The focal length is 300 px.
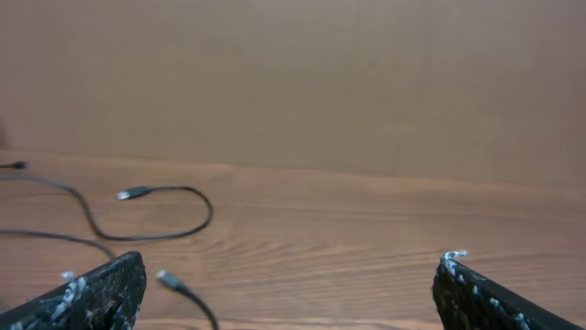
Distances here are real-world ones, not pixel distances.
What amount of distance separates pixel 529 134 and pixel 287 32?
59.0 centimetres

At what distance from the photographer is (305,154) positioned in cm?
64.4

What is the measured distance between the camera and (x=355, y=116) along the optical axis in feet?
2.03

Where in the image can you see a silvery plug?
(133, 193)

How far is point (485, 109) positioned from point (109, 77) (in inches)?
30.11

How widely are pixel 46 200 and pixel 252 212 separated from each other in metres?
0.31

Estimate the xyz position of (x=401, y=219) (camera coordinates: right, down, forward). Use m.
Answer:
(0.183, 0.091, 0.505)

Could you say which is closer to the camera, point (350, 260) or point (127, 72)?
point (350, 260)

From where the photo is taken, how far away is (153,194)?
1.612 ft

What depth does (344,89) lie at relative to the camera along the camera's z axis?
594 millimetres

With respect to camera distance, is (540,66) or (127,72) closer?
(127,72)

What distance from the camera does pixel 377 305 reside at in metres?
0.33

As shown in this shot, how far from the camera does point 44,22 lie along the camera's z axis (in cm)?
50.5

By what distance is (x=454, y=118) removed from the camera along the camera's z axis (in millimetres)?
641

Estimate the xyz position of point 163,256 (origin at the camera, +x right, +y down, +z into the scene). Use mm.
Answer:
(-161, 111, 366)

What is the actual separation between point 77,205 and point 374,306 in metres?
0.44

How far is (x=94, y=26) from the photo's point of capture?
51.3cm

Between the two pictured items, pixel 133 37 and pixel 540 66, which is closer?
pixel 133 37
